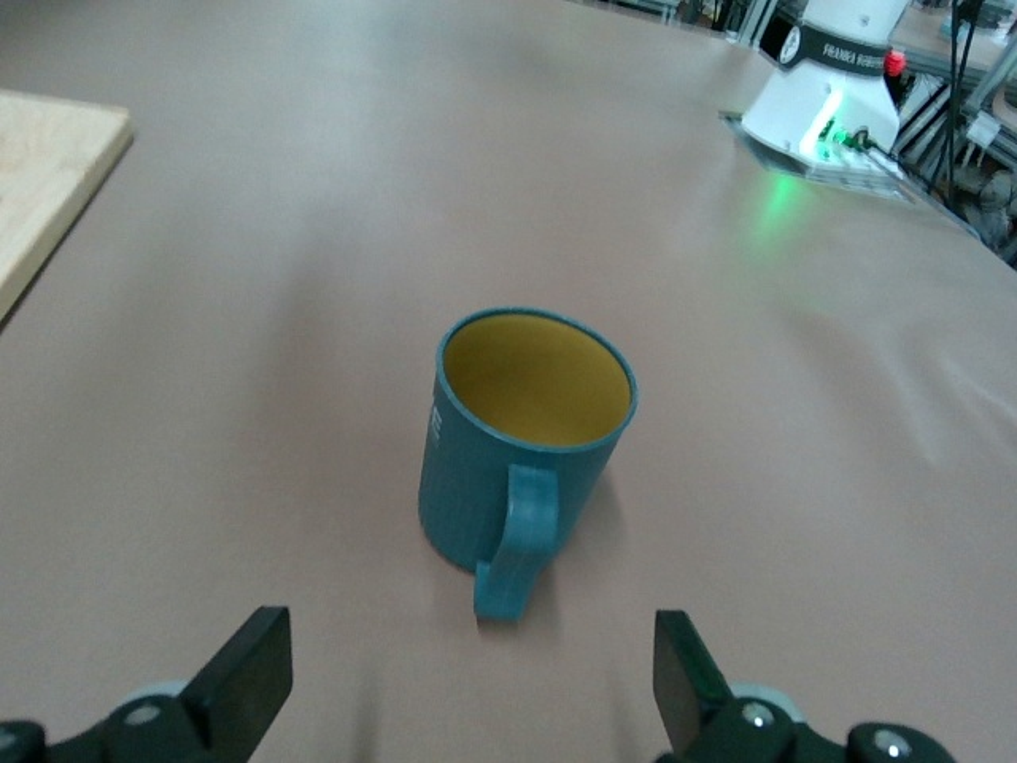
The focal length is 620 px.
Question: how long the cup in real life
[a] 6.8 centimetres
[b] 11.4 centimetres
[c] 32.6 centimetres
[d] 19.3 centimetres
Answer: b

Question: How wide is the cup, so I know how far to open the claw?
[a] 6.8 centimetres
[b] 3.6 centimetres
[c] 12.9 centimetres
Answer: a

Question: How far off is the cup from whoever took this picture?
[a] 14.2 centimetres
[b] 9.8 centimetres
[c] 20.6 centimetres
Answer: c

